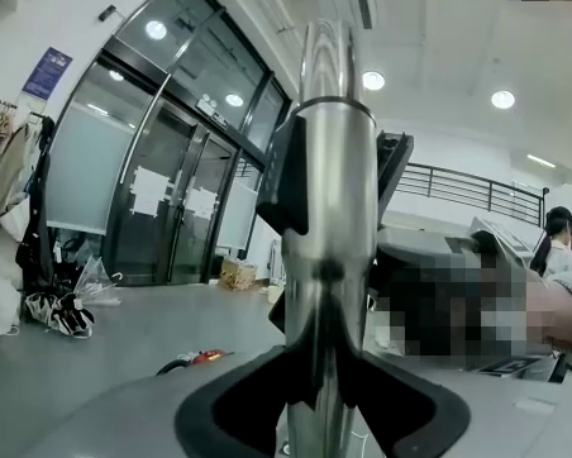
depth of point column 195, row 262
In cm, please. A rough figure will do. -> 319
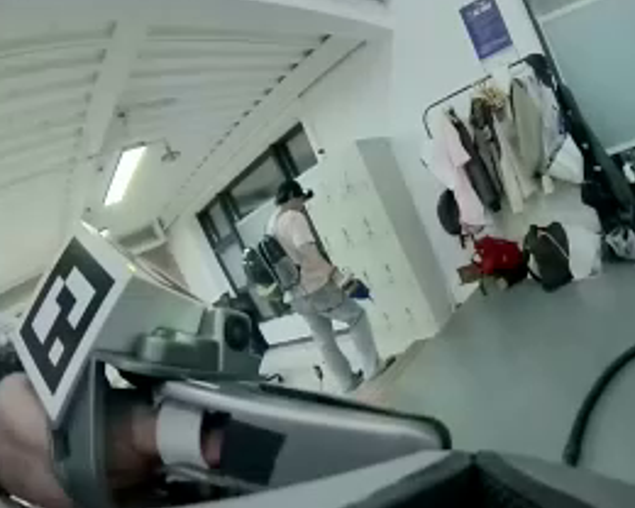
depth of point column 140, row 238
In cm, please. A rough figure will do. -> 757
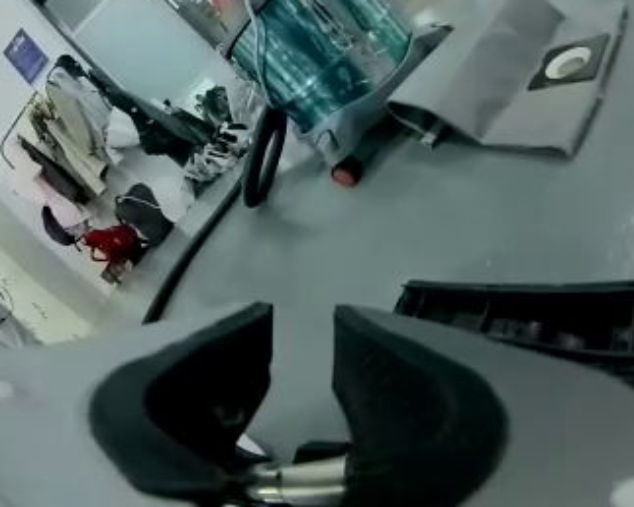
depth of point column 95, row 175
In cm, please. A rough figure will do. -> 178
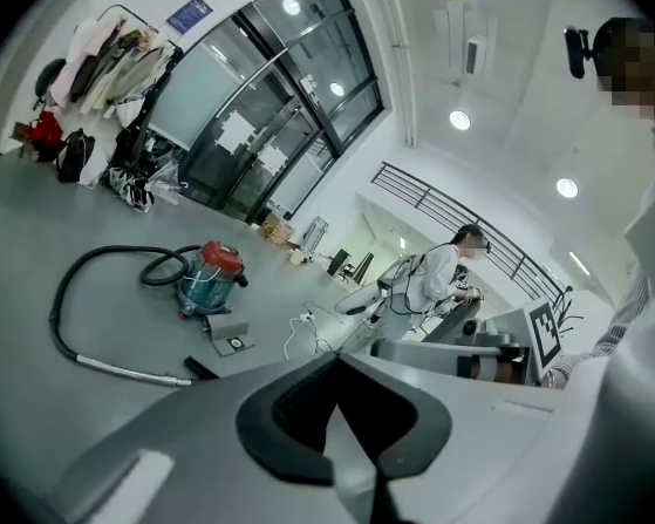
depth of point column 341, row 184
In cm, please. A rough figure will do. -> 459
